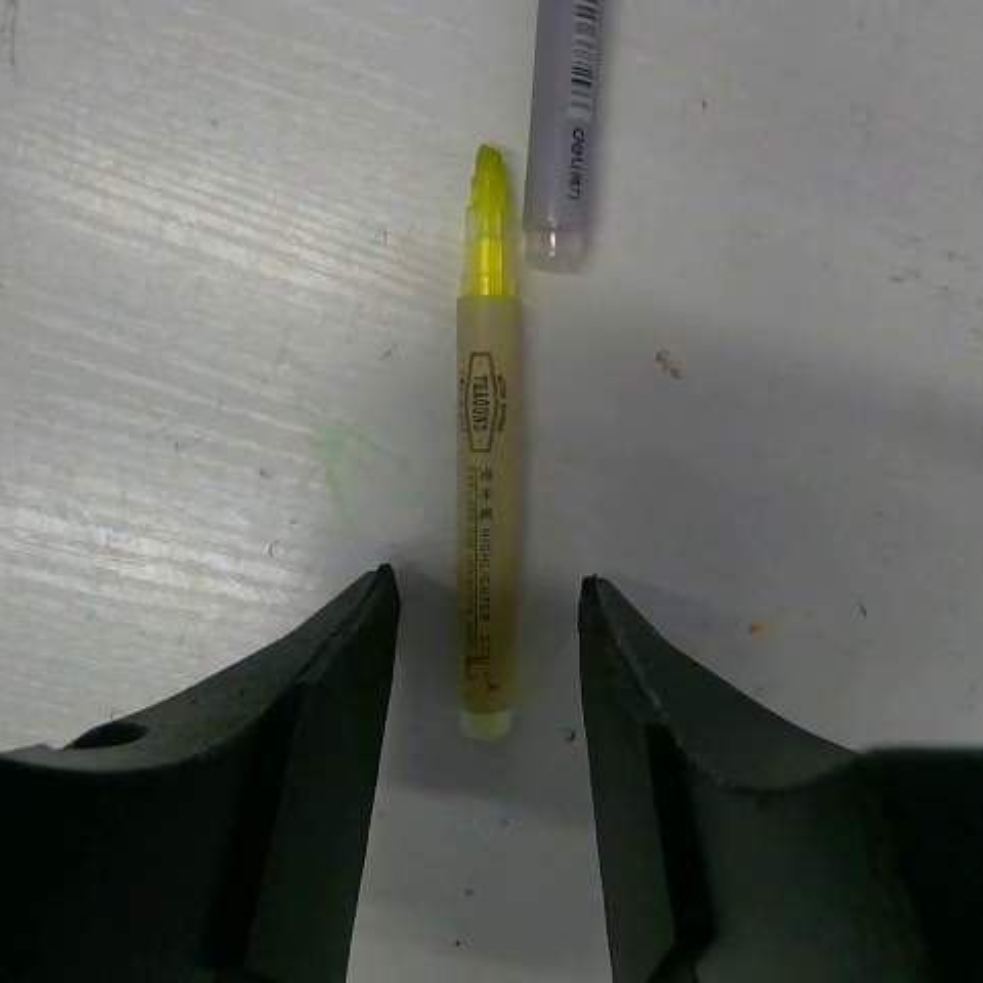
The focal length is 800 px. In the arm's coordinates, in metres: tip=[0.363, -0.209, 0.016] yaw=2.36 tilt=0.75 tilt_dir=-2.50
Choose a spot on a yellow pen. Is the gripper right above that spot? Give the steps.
Yellow pen: pixel (488, 297)
Spot straight below the gripper: (487, 592)
Offset right in the picture ≈ -0.001 m
Offset up in the picture ≈ 0.053 m
Picture right, in the arm's axes = (cos(yaw), sin(yaw)) = (cos(2.36), sin(2.36)) = (-0.710, 0.704)
Picture up, in the arm's axes = (-sin(yaw), cos(yaw)) = (-0.704, -0.710)
Move = offset right × picture right + offset up × picture up = -0.001 × (-0.710, 0.704) + 0.053 × (-0.704, -0.710) = (-0.037, -0.038) m
Goal = tip + move = (0.363, -0.209) + (-0.037, -0.038) = (0.326, -0.247) m
Length of the move = √((-0.037)² + (-0.038)²) = 0.053 m
Lined up (within 0.02 m)? 0.053 ≥ 0.02, so no
